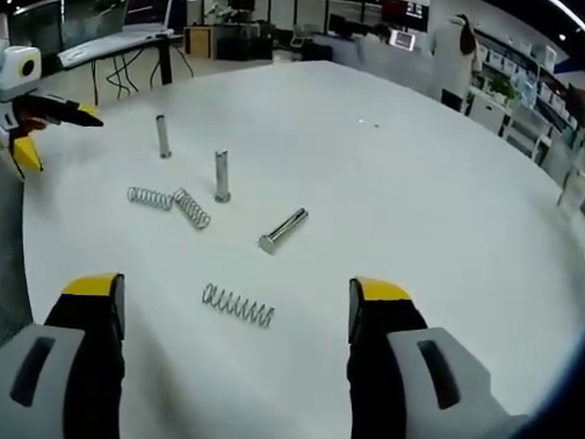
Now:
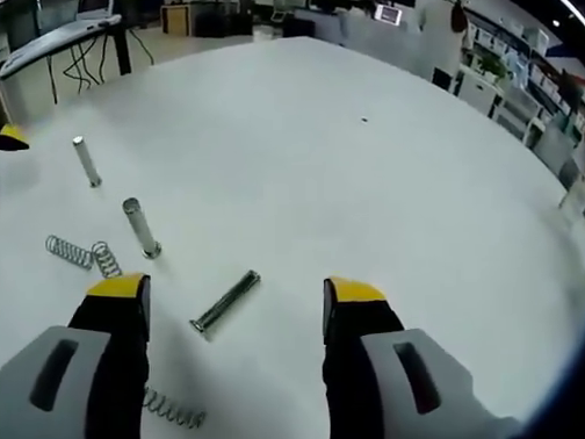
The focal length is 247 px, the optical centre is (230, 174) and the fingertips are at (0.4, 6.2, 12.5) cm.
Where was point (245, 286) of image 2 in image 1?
[299, 217]
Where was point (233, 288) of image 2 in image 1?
[291, 217]
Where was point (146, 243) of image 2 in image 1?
[223, 187]
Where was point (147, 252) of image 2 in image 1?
[220, 198]
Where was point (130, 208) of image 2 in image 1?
[219, 152]
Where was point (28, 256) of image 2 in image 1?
[104, 204]
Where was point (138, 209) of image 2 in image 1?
[226, 154]
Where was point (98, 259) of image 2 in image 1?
[178, 202]
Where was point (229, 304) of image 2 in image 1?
[288, 228]
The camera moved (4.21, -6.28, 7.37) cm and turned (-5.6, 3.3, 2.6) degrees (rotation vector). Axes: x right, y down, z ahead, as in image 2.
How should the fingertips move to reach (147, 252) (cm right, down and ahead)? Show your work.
In image 1: (220, 198)
Lens distortion: too large to triangulate
Depth ≈ 18.2 cm
Right of the camera ≈ -6.6 cm
Down from the camera ≈ 6.3 cm
Offset = (right, down, depth) - fingertips = (-6.6, 6.3, 18.2) - (0.4, 6.2, 12.5) = (-7.0, 0.1, 5.7) cm
Between the fingers? no
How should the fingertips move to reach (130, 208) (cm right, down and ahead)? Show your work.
In image 1: (219, 152)
Lens distortion: small
Corrected for the turn = (219, 152) rotated by (5.6, -3.3, -2.6) degrees = (203, 128)
Parallax in y = 128 - 208 = -80 px
Pixels from centre = 128 - 174 = -46 px
Depth = (focal length × move down - pixels from centre × move ahead) / parallax = (247 × (-6.28) - (-46) × 7.37) / (-80) = (-1551.16 - (-339.02)) / (-80) = -1212.14 / (-80) = 15.2 cm
Right of the camera ≈ -6.6 cm
Down from the camera ≈ 2.3 cm
Offset = (right, down, depth) - fingertips = (-6.6, 2.3, 15.2) - (0.4, 6.2, 12.5) = (-7.0, -3.9, 2.7) cm
Between the fingers? no
